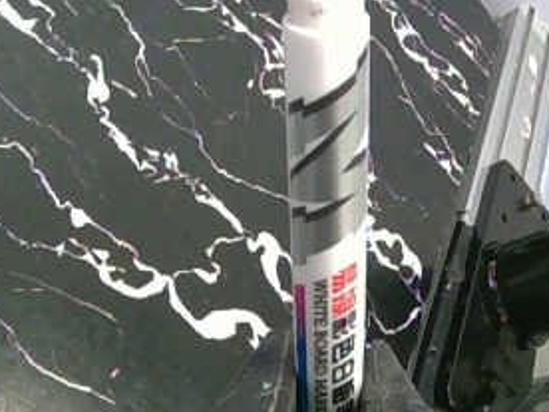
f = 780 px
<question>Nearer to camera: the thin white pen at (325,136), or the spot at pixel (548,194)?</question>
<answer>thin white pen at (325,136)</answer>
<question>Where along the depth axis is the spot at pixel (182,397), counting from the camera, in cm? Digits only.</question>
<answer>28.9</answer>
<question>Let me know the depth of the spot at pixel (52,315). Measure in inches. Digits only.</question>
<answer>10.5</answer>
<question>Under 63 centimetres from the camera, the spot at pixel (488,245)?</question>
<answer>yes</answer>
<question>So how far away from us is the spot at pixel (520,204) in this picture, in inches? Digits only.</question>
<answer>20.1</answer>
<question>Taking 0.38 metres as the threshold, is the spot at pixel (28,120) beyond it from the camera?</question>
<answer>no</answer>
